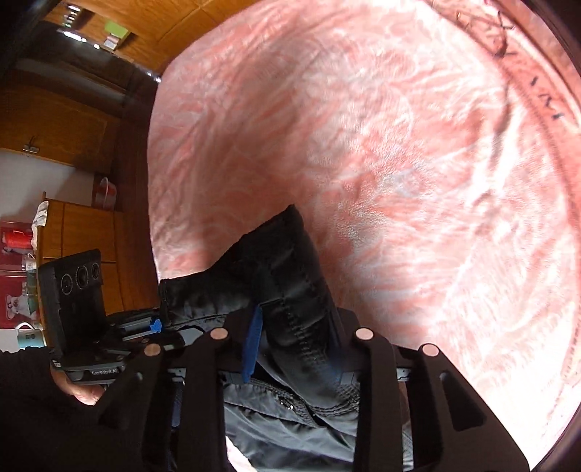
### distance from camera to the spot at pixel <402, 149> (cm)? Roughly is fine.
17cm

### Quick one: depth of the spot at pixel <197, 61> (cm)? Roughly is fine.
33cm

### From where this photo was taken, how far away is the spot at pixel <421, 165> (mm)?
165mm

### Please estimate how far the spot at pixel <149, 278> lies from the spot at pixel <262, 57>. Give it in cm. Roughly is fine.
160cm

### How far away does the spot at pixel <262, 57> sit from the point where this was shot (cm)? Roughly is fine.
25cm

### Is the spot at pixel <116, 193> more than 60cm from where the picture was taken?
Yes

